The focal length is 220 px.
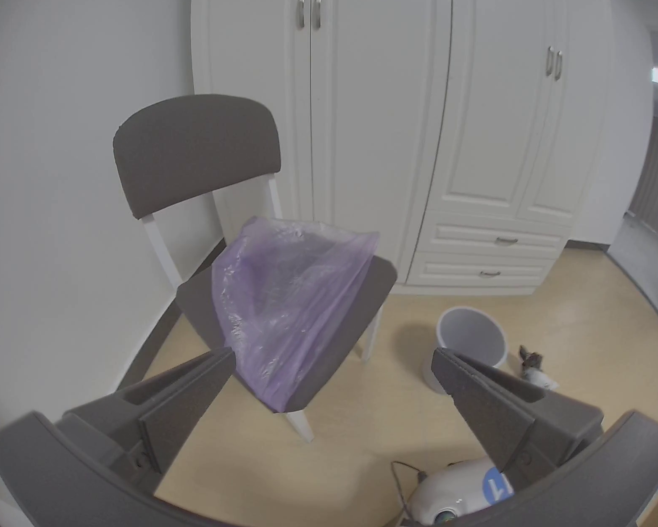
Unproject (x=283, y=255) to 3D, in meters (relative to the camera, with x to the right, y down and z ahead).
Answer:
(-0.092, -0.016, 0.434)

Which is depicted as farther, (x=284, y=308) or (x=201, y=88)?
(x=201, y=88)

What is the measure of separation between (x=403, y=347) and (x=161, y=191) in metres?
0.877

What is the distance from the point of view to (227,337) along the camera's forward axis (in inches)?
10.89

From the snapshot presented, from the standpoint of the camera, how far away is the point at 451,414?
574 millimetres

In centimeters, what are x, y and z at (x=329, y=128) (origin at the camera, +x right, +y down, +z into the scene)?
(-0.1, -40.4, 58.4)

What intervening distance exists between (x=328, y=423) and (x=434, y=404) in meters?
0.348

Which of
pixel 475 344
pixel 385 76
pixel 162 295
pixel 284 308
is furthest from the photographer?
pixel 162 295

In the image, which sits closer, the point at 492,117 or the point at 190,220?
the point at 492,117

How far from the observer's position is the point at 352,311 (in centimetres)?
38.1

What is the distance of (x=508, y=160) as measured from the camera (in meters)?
0.558

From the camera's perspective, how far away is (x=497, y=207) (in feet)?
2.190

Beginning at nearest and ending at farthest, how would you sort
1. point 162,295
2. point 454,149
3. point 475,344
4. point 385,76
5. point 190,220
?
point 385,76
point 454,149
point 475,344
point 162,295
point 190,220

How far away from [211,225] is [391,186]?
0.917 metres

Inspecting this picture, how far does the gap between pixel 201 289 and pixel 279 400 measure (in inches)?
12.03

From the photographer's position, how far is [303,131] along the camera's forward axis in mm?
596

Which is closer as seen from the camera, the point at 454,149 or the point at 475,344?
the point at 454,149

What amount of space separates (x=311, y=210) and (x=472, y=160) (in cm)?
58.3

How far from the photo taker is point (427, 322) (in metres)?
0.874

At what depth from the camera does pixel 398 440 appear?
21.11 inches

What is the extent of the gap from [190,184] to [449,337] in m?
0.889

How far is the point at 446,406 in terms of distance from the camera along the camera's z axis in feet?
1.967

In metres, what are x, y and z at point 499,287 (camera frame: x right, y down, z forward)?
(0.856, 0.134, 0.919)
